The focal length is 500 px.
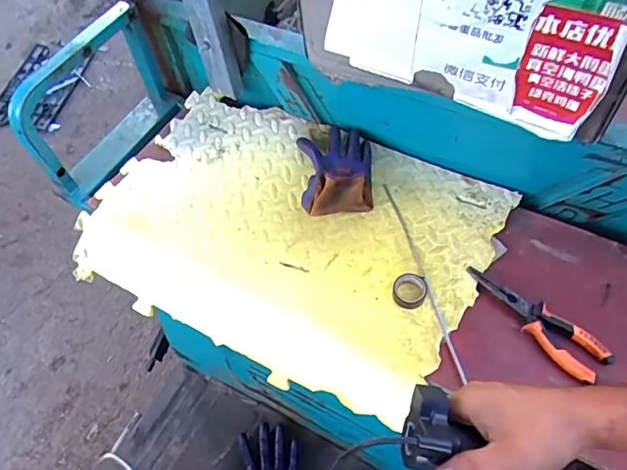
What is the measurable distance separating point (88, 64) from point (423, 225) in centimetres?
189.7

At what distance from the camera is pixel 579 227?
74.0cm

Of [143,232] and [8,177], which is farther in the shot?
[8,177]

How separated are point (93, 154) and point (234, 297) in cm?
42.4

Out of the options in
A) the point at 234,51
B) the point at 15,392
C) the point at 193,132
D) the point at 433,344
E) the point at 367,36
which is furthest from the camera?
the point at 15,392

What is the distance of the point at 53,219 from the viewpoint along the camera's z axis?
5.462 ft

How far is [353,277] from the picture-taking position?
0.70 meters

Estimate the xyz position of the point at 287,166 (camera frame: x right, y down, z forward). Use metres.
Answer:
(-0.042, -0.111, 0.811)

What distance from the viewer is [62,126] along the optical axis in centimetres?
193.6

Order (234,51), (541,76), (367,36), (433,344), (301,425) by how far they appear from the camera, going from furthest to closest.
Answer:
1. (301,425)
2. (234,51)
3. (367,36)
4. (433,344)
5. (541,76)

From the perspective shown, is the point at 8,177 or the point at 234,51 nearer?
the point at 234,51

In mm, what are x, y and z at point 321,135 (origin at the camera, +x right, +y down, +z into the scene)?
(14, -165, 831)

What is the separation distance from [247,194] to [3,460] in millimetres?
1068

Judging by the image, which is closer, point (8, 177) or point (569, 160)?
point (569, 160)

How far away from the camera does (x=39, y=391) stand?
1.38m

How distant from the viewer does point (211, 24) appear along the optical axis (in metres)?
0.74

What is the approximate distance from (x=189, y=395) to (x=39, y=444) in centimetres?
56.1

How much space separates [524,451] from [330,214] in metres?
0.43

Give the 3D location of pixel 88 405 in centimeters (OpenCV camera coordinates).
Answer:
(-60.8, 46.0, 135.6)

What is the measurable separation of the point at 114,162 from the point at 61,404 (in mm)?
824

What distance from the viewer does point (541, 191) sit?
73.7 centimetres

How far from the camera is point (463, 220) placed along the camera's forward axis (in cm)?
72.9

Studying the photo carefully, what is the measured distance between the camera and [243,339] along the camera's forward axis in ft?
2.26
